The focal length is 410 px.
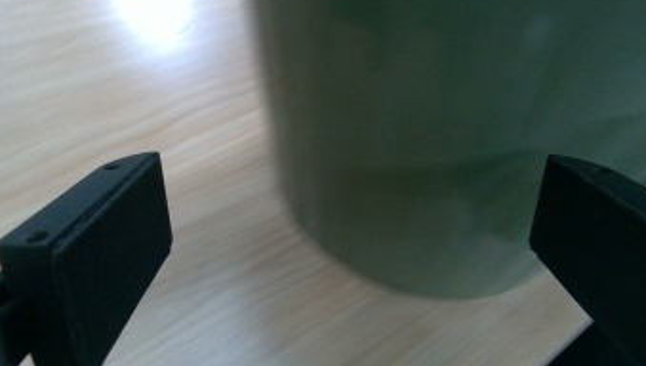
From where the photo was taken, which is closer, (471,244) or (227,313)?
(471,244)

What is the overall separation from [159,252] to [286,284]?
97 millimetres

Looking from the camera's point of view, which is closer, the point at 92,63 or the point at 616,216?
the point at 616,216

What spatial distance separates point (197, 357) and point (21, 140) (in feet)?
0.53

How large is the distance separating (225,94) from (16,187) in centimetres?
12.1

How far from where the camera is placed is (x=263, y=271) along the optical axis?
0.595 ft

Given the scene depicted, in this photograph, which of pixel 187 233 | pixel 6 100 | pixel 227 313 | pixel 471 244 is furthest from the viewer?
pixel 6 100

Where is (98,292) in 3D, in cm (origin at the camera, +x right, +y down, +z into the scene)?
(-3.7, 1.8, 6.8)

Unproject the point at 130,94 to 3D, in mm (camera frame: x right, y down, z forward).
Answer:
(-118, -54, 253)

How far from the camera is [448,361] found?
160 mm

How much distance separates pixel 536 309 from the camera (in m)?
0.18

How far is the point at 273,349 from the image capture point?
0.16 metres

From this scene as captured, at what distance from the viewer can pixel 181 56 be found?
283mm

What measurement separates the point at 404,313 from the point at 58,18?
0.32 m

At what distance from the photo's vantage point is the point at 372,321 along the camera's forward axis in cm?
16.9

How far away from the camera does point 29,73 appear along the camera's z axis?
26.2 cm

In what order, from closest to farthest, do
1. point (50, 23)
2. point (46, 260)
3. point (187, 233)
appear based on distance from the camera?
point (46, 260) < point (187, 233) < point (50, 23)

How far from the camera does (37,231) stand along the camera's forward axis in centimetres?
6.2

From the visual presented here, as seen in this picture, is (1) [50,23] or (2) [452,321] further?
(1) [50,23]

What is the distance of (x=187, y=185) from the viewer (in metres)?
0.21

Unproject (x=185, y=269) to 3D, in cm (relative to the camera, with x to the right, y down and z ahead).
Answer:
(-6.0, 3.8, 18.0)

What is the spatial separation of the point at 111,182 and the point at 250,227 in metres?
0.12
